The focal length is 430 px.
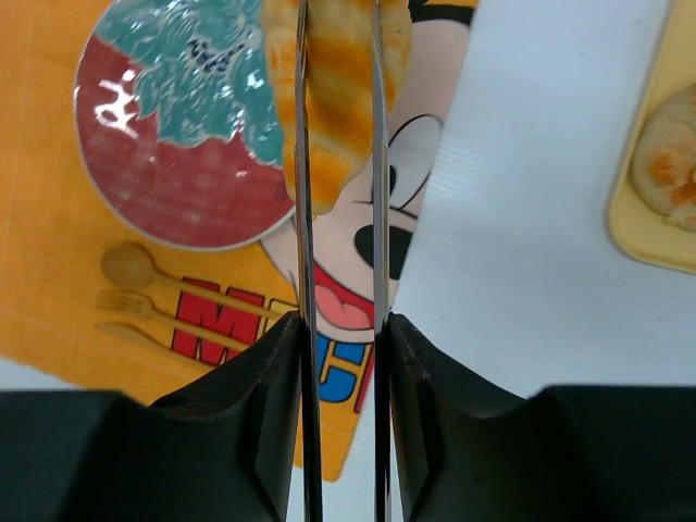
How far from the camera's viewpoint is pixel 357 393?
0.361 meters

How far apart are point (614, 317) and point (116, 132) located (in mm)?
422

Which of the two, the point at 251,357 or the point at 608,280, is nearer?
the point at 251,357

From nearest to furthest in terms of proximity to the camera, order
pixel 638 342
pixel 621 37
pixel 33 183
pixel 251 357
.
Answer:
pixel 251 357 < pixel 621 37 < pixel 638 342 < pixel 33 183

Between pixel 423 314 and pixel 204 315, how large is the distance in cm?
18.9

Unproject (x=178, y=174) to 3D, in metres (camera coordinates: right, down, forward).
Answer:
(-0.137, -0.070, 0.354)

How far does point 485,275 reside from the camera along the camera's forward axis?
333mm

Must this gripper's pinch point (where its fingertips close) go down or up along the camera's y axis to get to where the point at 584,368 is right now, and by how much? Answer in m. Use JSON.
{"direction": "down", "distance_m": 0.063}

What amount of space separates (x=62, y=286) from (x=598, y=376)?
47.2 centimetres

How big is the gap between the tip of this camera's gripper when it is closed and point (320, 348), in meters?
0.221

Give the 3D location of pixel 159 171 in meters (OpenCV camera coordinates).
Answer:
(-0.154, -0.073, 0.355)

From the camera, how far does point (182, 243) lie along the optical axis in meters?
0.348

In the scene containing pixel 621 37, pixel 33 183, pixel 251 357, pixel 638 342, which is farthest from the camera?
pixel 33 183

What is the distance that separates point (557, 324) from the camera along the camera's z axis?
328 millimetres

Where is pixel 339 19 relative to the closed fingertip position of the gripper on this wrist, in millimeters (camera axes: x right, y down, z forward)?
(-2, -108, 6)

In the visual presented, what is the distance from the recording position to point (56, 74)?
37.3 centimetres

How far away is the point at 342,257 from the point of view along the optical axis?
1.147 feet

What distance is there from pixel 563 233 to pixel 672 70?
12.9cm

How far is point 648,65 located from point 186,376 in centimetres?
43.9

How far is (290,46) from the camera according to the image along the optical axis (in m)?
0.156

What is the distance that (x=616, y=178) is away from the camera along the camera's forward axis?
1.003ft

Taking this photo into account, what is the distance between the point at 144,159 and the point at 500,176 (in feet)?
0.944

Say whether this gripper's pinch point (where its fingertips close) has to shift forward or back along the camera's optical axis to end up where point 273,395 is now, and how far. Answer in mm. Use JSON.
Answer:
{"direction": "back", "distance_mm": 73}

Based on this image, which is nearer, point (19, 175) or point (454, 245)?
point (454, 245)

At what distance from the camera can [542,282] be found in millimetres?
326

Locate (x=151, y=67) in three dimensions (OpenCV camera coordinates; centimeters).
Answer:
(-15.7, -15.6, 34.6)

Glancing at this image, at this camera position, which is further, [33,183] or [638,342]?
[33,183]
